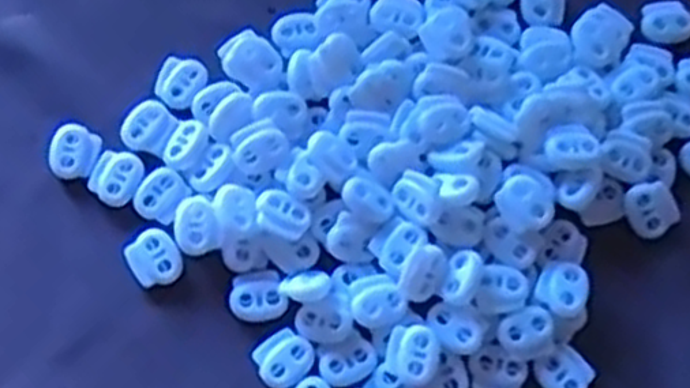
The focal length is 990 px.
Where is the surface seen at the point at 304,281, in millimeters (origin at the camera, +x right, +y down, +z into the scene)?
(-16, 33, 382)

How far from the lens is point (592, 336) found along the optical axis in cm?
39.6

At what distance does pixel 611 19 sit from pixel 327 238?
0.516 feet

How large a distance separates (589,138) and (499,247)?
5.8 centimetres

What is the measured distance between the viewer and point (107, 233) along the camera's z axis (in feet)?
1.268

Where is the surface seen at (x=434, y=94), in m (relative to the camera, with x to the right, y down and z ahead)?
(0.036, -0.040, 0.402)

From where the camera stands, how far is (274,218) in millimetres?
382

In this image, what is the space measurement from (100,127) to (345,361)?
135 mm

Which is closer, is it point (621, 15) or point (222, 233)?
point (222, 233)

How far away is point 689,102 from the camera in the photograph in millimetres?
422

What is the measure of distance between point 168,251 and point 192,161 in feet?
0.124

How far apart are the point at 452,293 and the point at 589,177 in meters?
0.074

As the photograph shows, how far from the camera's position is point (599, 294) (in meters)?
0.402

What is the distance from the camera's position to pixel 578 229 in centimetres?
40.6

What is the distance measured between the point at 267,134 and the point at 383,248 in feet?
0.210

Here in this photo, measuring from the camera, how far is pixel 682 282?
16.02 inches

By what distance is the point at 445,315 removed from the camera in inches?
15.15

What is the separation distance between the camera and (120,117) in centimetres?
39.6

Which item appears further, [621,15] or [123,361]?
[621,15]

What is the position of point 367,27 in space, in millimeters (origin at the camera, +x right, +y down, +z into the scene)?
(9, -70, 415)
